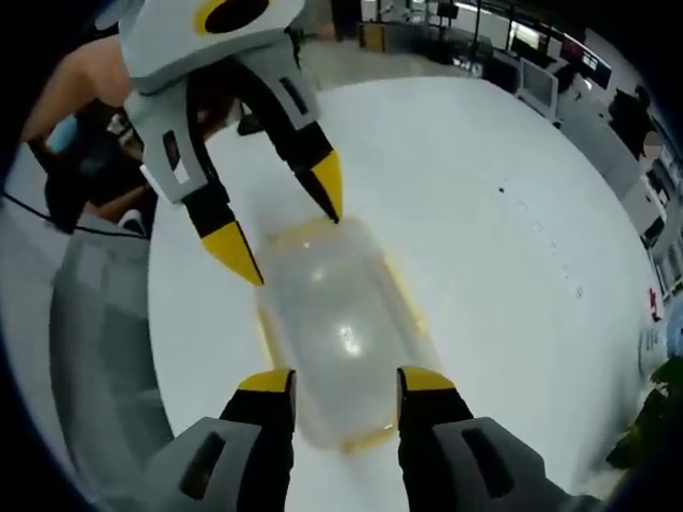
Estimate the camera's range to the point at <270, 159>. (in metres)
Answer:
0.356 m.
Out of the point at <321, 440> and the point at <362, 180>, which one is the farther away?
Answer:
The point at <362, 180>.
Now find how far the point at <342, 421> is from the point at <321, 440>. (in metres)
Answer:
0.030 m.
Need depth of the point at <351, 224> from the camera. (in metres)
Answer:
0.277 m.
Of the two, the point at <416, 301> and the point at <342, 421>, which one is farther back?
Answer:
The point at <416, 301>.
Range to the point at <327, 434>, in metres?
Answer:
0.175 m.
